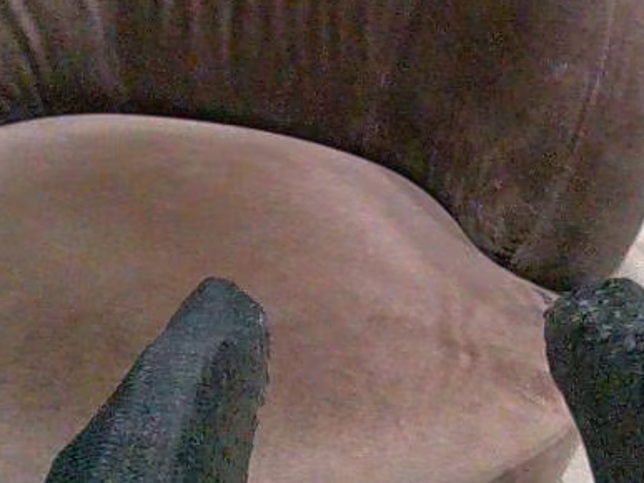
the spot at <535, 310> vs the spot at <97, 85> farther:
The spot at <97, 85>
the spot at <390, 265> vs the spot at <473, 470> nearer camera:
The spot at <473, 470>
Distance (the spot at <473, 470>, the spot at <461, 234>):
0.269 m
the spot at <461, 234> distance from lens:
0.651 m
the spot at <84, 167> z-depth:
0.628 m
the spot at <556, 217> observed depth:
0.550 m
